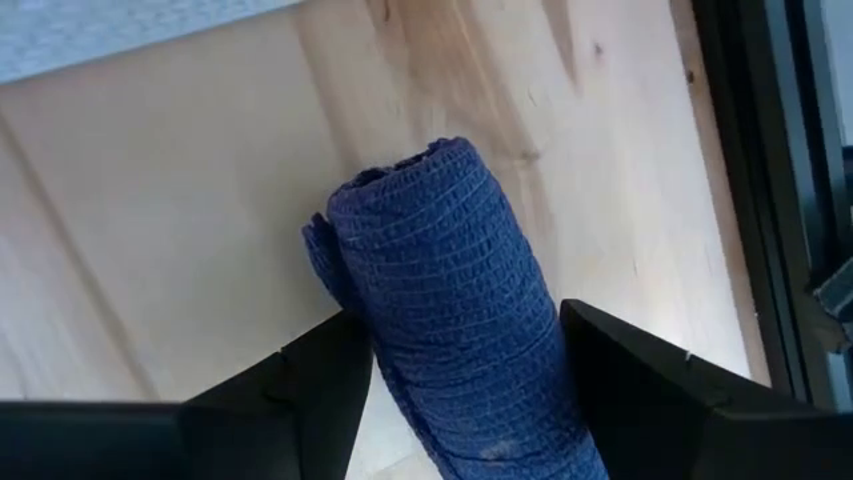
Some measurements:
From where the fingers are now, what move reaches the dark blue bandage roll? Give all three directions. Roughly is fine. 0.01 meters to the left, then 0.02 meters up, then 0.02 meters back
